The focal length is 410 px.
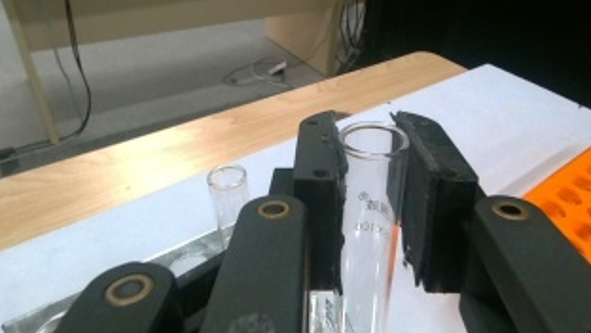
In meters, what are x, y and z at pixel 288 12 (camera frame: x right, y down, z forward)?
(-0.025, -0.636, 1.664)

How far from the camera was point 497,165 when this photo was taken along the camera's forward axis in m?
0.355

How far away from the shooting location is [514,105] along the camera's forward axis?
440 mm

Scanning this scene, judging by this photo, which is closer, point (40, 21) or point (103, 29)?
point (40, 21)

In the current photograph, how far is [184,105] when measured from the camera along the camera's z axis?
1685 mm

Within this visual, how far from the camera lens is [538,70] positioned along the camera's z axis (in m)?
1.058

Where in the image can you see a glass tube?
(370, 227)

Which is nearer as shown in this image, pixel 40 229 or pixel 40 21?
pixel 40 229

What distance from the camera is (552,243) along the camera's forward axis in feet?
0.209

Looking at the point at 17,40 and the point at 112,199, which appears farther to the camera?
the point at 17,40

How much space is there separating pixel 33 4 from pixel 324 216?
1.413 meters

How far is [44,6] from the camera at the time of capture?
1.201 meters

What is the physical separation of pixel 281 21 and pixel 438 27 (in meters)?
1.009

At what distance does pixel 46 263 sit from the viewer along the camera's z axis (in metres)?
0.261

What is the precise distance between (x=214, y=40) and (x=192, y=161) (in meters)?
2.001

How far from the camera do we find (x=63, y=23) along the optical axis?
1247mm

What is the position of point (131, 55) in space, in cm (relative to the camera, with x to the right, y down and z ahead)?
(-79.7, -54.4, 203.4)

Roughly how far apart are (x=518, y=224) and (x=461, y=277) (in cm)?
2.0
